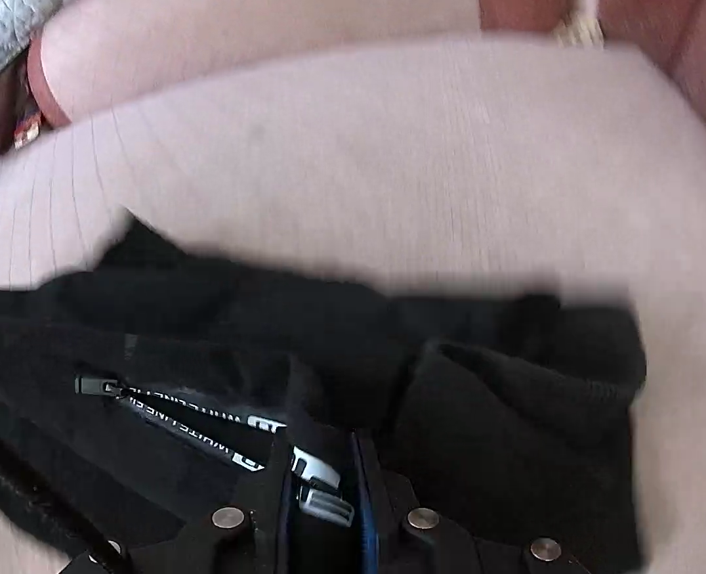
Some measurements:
**Question:** Is the pants near (489,408) in front of pixel (264,286), as seen from the camera? Return JSON.
**Answer:** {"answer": true}

**Question:** Answer this for the image: the zipped pocket near (167,408) closer to the camera than pixel (409,527)? Return JSON.
**Answer:** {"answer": false}

**Question:** Looking at this photo, what's the depth of pixel (170,320), in centimetres? Return JSON.
**Answer:** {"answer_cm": 18.4}

**Question:** Compute the norm of the vector from the zipped pocket near (167,408) to pixel (386,20). Report lengths in centimetres. Return JSON.
**Answer:** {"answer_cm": 41.1}

**Question:** Depth reading at pixel (411,223), in centimetres? Return JSON.
**Answer:** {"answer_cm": 22.9}

**Question:** Is the separation between pixel (161,245) and the camera under 30 cm? Return JSON.
**Answer:** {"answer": true}

